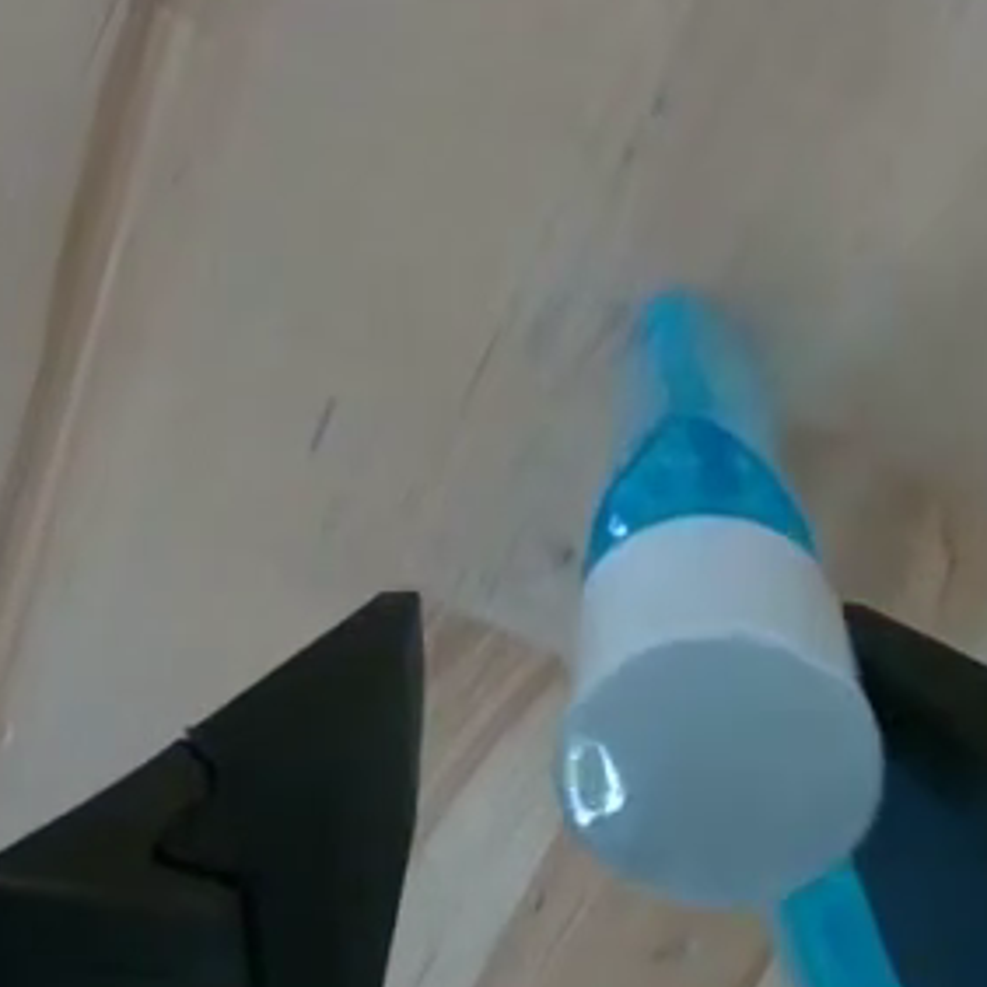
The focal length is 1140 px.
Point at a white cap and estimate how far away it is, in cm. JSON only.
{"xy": [722, 733], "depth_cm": 7.6}
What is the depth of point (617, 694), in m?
0.08
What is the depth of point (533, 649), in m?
0.19
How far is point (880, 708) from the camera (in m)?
0.09
